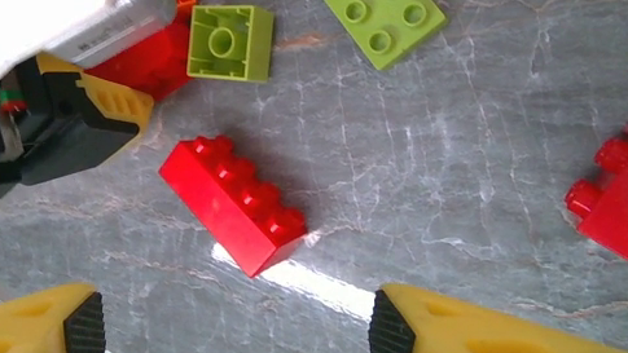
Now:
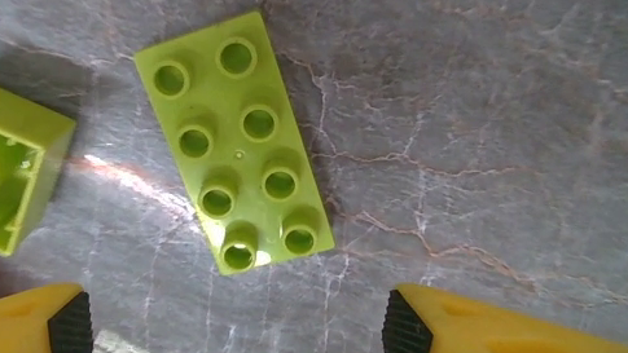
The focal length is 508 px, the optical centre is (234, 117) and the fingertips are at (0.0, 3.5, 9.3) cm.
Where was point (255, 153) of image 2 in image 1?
out of view
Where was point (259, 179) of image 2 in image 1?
out of view
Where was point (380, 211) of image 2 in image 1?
out of view
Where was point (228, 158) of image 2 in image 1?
out of view
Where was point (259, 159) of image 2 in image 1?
out of view
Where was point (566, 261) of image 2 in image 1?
out of view
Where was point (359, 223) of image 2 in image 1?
[468, 9]
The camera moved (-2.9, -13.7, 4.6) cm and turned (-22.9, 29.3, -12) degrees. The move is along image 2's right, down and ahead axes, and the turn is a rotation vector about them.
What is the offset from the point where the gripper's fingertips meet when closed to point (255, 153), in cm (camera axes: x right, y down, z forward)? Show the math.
Match in image 1: out of view, so can't triangulate
Depth ≈ 12.3 cm
Right of the camera = (x - centre x) * depth / focal length = (255 - 234) * 12.3 / 508 = 0.5 cm
Down from the camera = (y - centre y) * depth / focal length = (153 - 117) * 12.3 / 508 = 0.9 cm
Offset = (right, down, depth) - fingertips = (0.5, 0.9, 12.3) - (0.0, 3.5, 9.3) = (0.5, -2.6, 3.0) cm
Is that point where the fingertips would close? no
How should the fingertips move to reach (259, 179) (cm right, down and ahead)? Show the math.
Match in image 1: out of view, so can't triangulate
Depth ≈ 12.5 cm
Right of the camera = (x - centre x) * depth / focal length = (259 - 234) * 12.5 / 508 = 0.6 cm
Down from the camera = (y - centre y) * depth / focal length = (179 - 117) * 12.5 / 508 = 1.5 cm
Offset = (right, down, depth) - fingertips = (0.6, 1.5, 12.5) - (0.0, 3.5, 9.3) = (0.6, -2.0, 3.2) cm
Is that point where the fingertips would close? no
